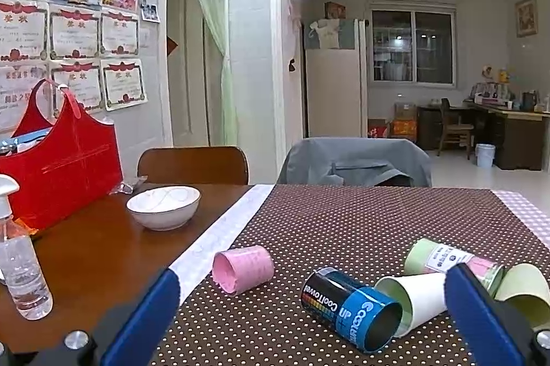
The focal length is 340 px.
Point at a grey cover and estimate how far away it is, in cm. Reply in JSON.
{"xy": [314, 161], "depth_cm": 115.0}
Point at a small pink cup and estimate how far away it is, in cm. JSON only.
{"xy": [239, 269], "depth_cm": 43.3}
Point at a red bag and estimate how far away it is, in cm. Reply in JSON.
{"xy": [72, 168], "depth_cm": 73.5}
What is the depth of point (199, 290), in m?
0.456
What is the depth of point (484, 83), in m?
4.568
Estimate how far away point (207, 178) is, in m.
1.099
